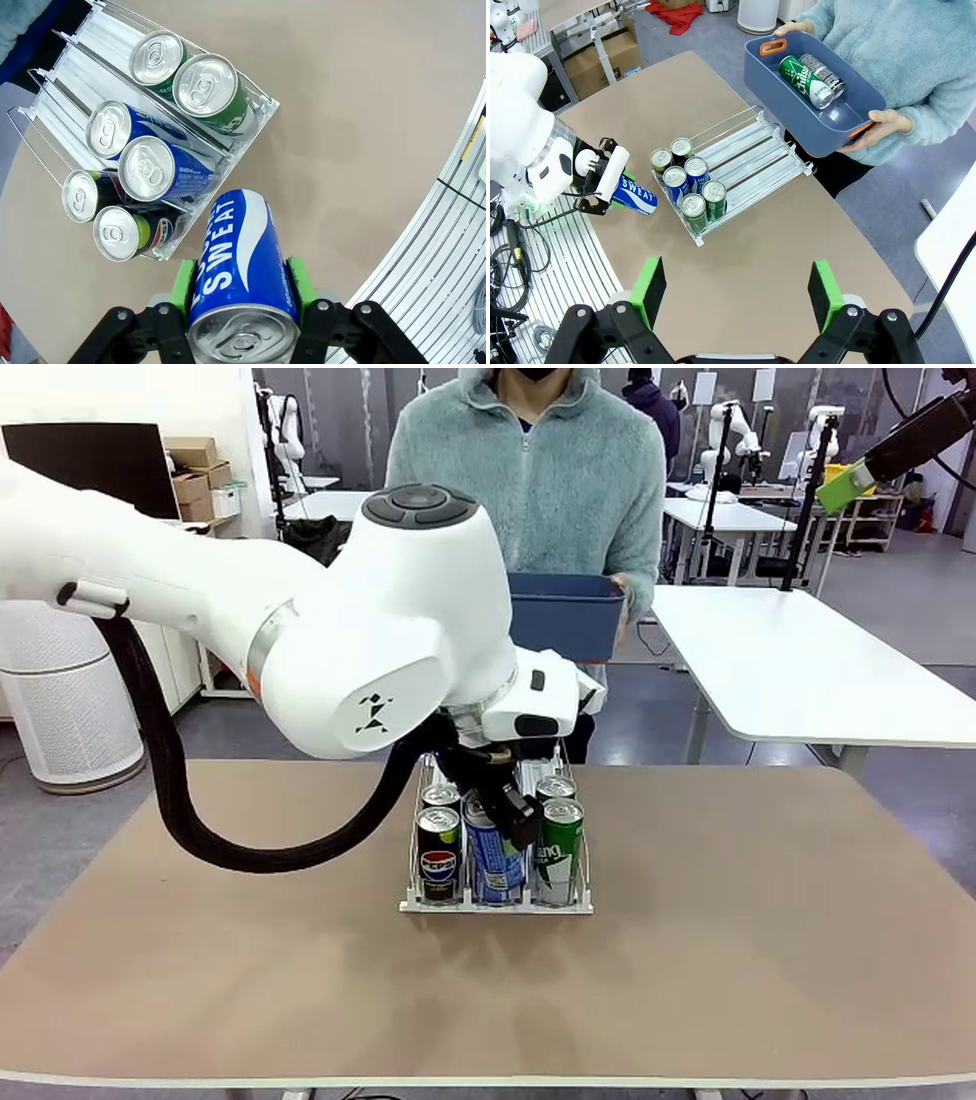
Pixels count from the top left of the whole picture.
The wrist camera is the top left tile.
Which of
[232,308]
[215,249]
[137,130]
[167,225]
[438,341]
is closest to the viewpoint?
[232,308]

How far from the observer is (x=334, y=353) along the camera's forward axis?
455 mm

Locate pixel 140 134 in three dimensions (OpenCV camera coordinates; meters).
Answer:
(-0.088, -0.041, 0.231)

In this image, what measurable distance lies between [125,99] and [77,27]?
0.694 ft

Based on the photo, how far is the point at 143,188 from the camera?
0.22 meters

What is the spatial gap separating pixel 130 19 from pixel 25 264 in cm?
48.6

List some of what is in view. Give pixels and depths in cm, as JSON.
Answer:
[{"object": "blue can", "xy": [243, 261], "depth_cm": 12.3}]

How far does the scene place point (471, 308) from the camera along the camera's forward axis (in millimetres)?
405

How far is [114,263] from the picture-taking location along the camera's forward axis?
1.251ft

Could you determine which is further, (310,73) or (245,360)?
(310,73)

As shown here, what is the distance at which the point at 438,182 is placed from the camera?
428 mm

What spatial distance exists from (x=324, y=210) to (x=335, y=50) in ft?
0.67

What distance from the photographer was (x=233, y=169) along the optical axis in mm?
350

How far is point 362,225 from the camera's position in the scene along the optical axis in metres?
0.32

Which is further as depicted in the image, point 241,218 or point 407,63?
point 407,63

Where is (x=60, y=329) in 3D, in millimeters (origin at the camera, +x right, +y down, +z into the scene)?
(-347, 278, 408)

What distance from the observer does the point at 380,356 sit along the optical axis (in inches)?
3.15
